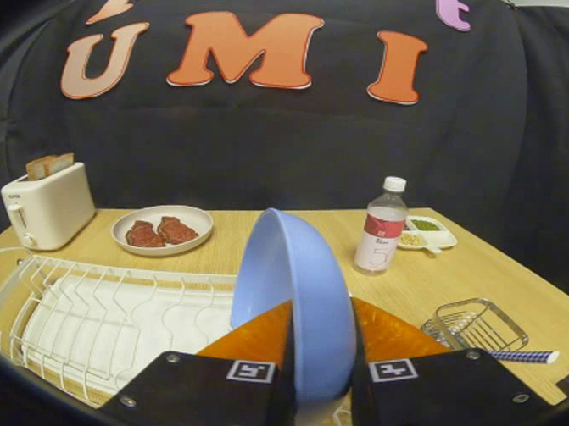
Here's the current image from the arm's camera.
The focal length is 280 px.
The real-world distance between the dish rack at (104, 314) and pixel (484, 316) is approximately 501 millimeters.
Going straight from pixel (84, 154) to pixel (374, 268) covers 725 millimeters.
The straight-line distance between pixel (192, 261) and pixel (214, 260) is 34 millimeters.
